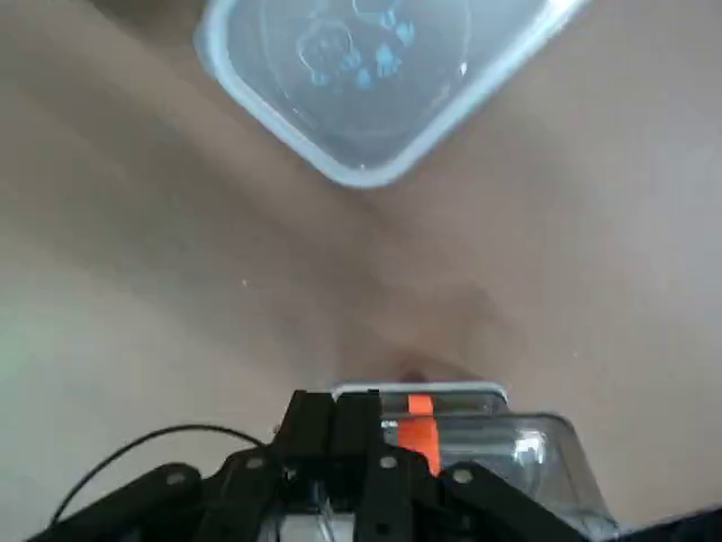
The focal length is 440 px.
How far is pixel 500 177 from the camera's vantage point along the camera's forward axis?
227 mm

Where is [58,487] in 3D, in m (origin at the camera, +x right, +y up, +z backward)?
(-0.319, -0.220, -0.450)

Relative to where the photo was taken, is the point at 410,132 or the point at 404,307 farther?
the point at 404,307

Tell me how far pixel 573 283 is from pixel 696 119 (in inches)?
4.07

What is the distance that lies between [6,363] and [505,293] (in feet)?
1.247

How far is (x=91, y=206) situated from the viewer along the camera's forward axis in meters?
0.251

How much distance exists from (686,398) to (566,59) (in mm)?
269

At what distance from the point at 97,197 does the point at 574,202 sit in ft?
0.871

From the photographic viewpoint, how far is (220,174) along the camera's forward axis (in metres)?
0.235

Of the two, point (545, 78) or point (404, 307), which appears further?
point (404, 307)

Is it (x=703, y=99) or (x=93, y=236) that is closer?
(x=703, y=99)

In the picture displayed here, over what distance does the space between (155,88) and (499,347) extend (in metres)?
0.255

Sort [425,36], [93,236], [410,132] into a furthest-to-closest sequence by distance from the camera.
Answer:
[93,236] → [410,132] → [425,36]

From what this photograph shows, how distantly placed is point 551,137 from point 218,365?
0.877ft

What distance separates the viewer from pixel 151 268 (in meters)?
0.276

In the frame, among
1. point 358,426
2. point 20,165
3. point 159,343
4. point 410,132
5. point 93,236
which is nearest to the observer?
point 358,426

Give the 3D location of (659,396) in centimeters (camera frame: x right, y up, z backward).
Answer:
(21.8, -8.9, -31.9)

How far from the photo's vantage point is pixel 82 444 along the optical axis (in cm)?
40.1

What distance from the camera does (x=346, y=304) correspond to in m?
0.284

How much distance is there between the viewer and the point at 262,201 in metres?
0.243

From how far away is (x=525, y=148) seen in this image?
0.217 meters

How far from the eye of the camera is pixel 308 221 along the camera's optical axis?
0.819ft

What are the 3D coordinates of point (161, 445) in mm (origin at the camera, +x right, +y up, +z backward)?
(-185, -155, -395)
